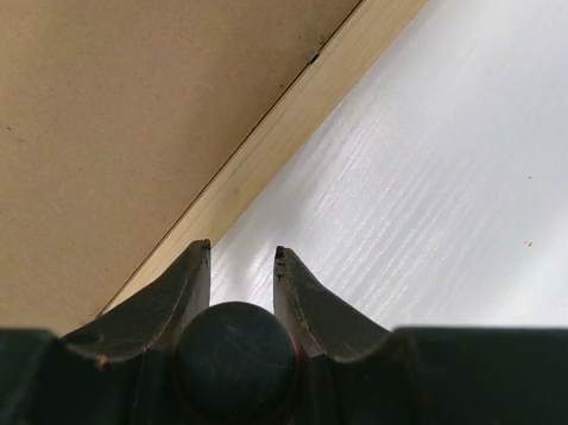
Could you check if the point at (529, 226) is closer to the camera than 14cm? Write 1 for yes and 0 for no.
0
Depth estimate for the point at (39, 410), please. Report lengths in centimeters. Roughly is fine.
4cm
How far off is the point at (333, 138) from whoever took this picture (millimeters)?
169mm
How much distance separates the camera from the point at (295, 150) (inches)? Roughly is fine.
7in
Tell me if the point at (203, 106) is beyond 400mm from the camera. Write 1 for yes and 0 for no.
0
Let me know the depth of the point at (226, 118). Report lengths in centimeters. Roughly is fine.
16cm
